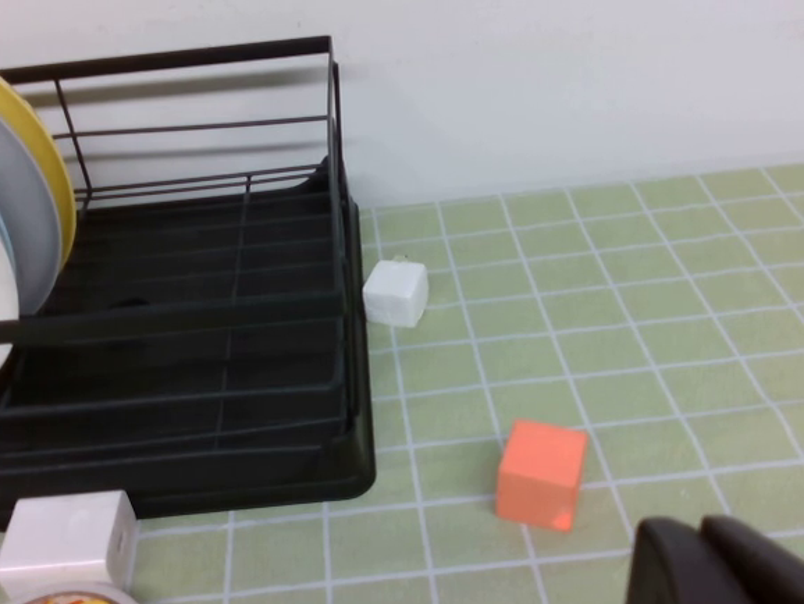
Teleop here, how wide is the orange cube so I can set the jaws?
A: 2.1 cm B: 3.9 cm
B
